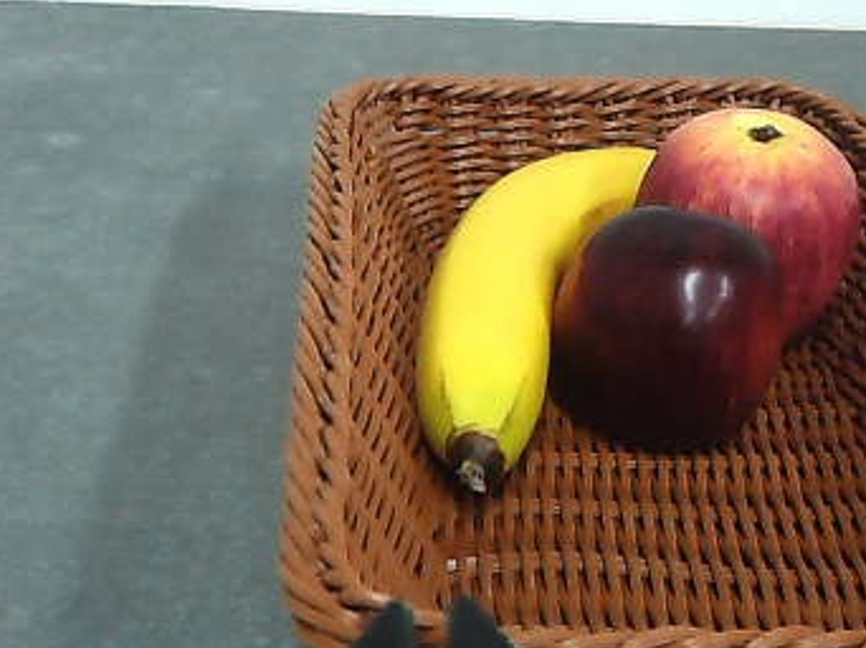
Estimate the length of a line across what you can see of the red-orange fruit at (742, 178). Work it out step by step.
Real span ~ 6.7 cm
Endpoints: (686, 125), (843, 273)
Apparent span = sqrt((843 - 686)**2 + (273 - 125)**2) = 216 px
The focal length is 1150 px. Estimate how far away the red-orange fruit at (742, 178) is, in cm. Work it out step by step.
Depth = focal length * real span / apparent span = 1150 * 6.7 / 216 = 35.7 cm
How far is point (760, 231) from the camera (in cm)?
33.8
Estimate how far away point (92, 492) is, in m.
0.327
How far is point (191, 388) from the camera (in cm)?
37.2
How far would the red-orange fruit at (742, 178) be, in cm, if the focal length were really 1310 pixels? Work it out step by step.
Depth = focal length * real span / apparent span = 1310 * 6.7 / 216 = 40.6 cm
